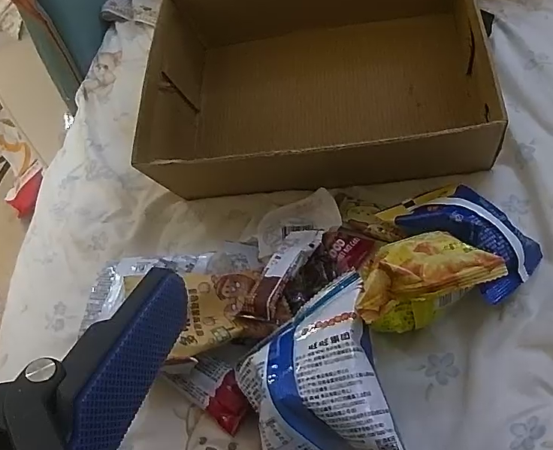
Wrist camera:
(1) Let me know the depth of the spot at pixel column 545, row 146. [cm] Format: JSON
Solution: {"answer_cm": 32.8}
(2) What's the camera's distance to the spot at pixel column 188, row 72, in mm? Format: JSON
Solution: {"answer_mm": 451}
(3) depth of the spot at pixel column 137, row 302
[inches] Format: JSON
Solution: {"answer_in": 4.1}
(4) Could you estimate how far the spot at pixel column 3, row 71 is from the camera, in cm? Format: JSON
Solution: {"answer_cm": 93.5}
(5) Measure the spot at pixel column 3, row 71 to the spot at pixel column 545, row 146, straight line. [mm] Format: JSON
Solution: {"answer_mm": 1114}
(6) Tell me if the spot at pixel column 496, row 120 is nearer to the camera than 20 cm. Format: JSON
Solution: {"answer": false}
